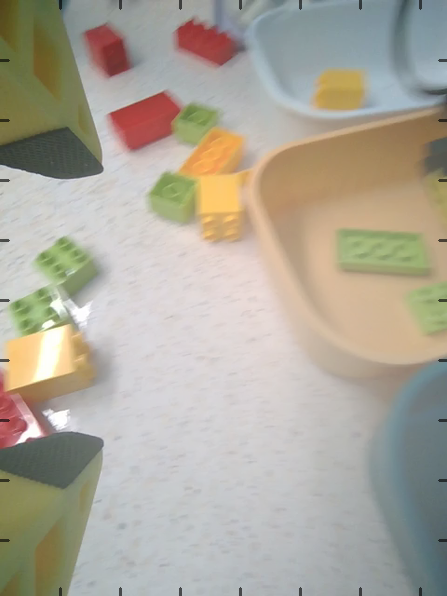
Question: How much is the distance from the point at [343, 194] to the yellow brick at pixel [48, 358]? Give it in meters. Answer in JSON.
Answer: {"value_m": 0.253}

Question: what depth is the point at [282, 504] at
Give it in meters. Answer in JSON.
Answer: {"value_m": 0.202}

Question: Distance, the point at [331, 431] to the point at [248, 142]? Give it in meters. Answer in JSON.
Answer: {"value_m": 0.262}

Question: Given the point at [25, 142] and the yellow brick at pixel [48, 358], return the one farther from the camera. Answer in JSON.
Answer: {"value": "yellow brick at pixel [48, 358]"}

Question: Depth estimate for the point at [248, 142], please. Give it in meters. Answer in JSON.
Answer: {"value_m": 0.343}

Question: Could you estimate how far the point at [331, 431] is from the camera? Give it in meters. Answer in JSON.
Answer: {"value_m": 0.220}

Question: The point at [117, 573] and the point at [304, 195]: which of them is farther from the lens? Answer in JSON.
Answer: {"value": "point at [304, 195]"}

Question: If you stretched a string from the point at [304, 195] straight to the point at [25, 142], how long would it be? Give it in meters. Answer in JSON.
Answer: {"value_m": 0.252}

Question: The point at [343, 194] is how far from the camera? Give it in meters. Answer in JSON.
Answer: {"value_m": 0.301}

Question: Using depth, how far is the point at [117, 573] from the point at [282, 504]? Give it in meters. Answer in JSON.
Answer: {"value_m": 0.094}

